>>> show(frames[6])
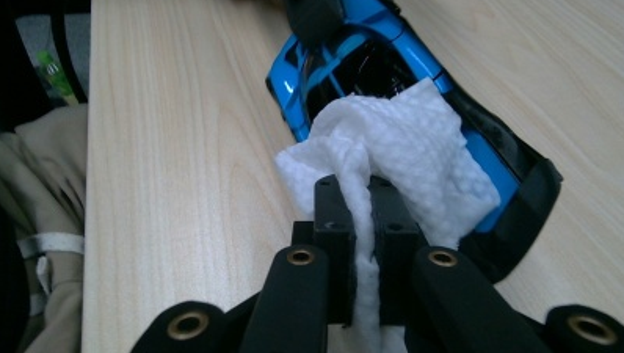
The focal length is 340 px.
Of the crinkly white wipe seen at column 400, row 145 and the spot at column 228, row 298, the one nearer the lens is the crinkly white wipe seen at column 400, row 145.
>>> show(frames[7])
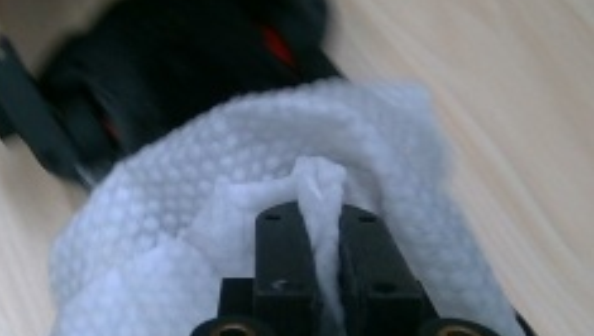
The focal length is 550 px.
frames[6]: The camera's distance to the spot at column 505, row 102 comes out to 7.1 in.
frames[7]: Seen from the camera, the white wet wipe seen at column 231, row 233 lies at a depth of 3.8 in.
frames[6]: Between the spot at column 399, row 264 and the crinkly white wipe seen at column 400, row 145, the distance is 1.2 in.
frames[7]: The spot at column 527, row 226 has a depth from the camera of 6.4 in.
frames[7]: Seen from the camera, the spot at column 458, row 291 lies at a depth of 3.8 in.
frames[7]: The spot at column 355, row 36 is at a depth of 7.5 in.
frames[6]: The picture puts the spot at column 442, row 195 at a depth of 3.5 in.
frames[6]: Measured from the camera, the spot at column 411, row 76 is 5.3 in away.
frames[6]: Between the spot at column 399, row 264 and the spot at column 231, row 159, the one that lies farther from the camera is the spot at column 231, row 159.
